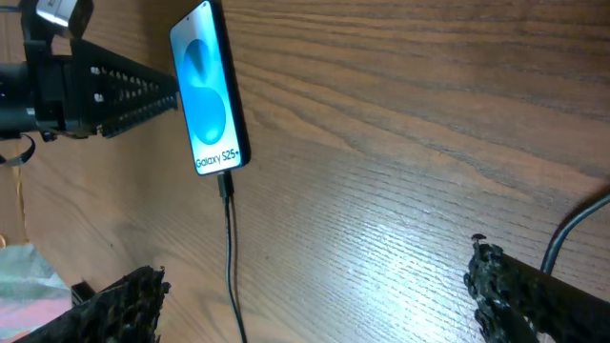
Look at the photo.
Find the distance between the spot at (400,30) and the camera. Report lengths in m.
Somewhere near 0.193 m.
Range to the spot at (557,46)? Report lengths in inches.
Approximately 5.9 in.
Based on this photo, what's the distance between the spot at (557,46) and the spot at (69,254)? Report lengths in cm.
Just about 78.1 cm.
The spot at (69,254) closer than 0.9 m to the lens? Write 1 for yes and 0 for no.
1
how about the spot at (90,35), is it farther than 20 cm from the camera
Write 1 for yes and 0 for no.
1
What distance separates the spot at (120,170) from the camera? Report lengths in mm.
Around 435 mm.
